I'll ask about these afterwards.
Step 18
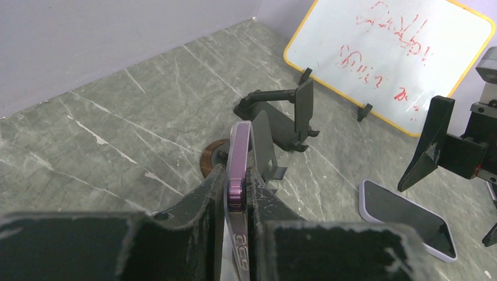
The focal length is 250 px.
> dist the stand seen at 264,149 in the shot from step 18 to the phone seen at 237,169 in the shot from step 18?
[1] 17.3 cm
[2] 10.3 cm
[1]
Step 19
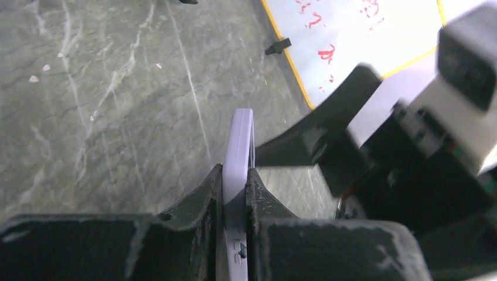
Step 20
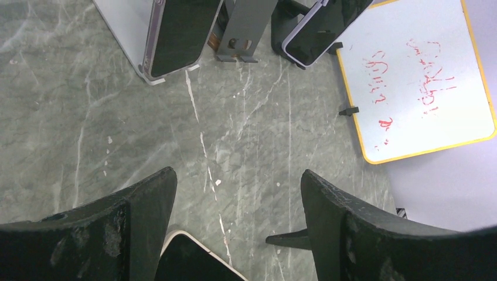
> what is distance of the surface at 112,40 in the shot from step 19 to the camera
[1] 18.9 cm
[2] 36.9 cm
[1]
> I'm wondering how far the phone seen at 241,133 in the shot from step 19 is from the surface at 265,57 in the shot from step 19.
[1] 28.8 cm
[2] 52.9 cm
[1]
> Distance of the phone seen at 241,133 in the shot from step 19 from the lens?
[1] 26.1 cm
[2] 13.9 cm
[2]
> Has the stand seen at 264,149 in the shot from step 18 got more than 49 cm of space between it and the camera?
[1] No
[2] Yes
[1]
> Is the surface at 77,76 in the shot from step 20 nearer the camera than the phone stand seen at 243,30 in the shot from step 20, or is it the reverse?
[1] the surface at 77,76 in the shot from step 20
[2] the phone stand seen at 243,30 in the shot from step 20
[1]
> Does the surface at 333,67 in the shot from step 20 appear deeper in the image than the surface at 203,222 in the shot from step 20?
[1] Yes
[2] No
[1]
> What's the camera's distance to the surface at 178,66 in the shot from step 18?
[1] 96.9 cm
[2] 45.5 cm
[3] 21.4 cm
[2]
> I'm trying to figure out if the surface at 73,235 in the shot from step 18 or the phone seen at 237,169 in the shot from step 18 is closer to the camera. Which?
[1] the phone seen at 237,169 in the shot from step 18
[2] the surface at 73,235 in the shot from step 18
[2]
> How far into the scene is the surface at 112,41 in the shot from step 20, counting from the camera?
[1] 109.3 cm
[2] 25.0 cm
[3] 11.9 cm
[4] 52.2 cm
[2]
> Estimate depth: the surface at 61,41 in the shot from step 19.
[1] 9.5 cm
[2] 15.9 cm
[2]
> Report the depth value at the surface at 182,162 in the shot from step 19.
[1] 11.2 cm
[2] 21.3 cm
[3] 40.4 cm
[2]
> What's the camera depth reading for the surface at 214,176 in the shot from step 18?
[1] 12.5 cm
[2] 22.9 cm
[1]
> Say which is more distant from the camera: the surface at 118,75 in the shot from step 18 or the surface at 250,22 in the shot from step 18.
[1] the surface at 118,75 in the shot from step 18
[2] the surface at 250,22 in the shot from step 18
[2]
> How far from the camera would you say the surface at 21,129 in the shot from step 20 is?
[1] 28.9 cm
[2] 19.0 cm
[2]
